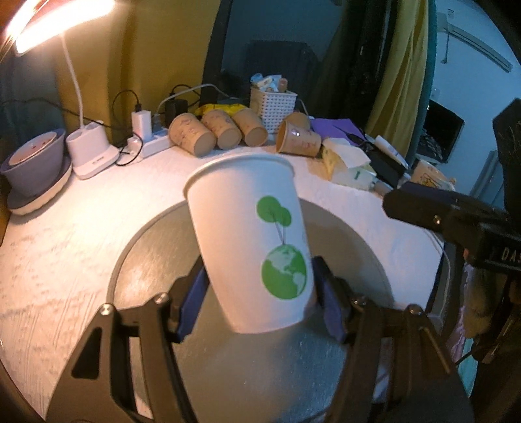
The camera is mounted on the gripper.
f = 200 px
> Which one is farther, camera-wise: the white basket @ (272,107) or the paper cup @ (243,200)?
white basket
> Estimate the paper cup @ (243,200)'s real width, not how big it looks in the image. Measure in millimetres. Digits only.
55
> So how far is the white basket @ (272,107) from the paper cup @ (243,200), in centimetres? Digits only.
44.6
